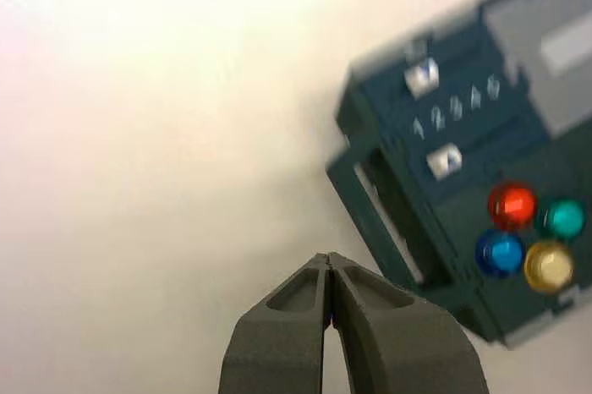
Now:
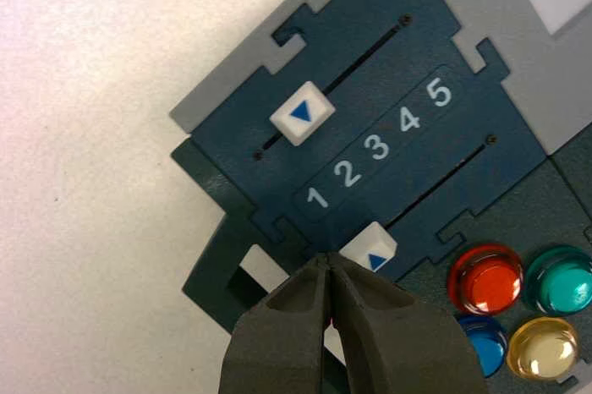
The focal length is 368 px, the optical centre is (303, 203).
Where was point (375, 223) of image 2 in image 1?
[452, 143]
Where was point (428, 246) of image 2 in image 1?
[480, 172]
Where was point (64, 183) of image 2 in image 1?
[225, 128]
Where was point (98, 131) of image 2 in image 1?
[260, 101]
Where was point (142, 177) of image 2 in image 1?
[277, 137]
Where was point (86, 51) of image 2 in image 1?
[270, 55]
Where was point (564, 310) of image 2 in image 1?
[563, 233]
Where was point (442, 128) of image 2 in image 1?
[494, 107]
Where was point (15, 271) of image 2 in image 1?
[165, 180]
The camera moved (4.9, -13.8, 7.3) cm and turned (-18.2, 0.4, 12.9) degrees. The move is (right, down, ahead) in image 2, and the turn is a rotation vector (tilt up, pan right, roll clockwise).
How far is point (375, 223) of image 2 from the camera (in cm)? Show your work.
Same point in image 1: (452, 143)
Lens distortion: small
With the camera's turn undone = (452, 143) rotated by (18.2, -0.4, -12.9) degrees = (434, -25)
Disparity in y = -25 - 223 = -248 px
Pixels from centre = -25 - 203 = -228 px
Depth = (focal length * move down - pixels from centre * move ahead) / disparity = (368 * (-13.8) - (-228) * 7.3) / (-248) = (-5078.4 - (-1664.4)) / (-248) = -3414 / (-248) = 13.8 cm
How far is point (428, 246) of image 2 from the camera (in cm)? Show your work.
Same point in image 1: (480, 172)
Lens distortion: small
With the camera's turn undone = (480, 172) rotated by (18.2, -0.4, -12.9) degrees = (468, 4)
Disparity in y = 4 - 246 = -242 px
Pixels from centre = 4 - 203 = -199 px
Depth = (focal length * move down - pixels from centre * move ahead) / disparity = (368 * (-13.8) - (-199) * 7.3) / (-242) = (-5078.4 - (-1452.7)) / (-242) = -3625.7 / (-242) = 15.0 cm
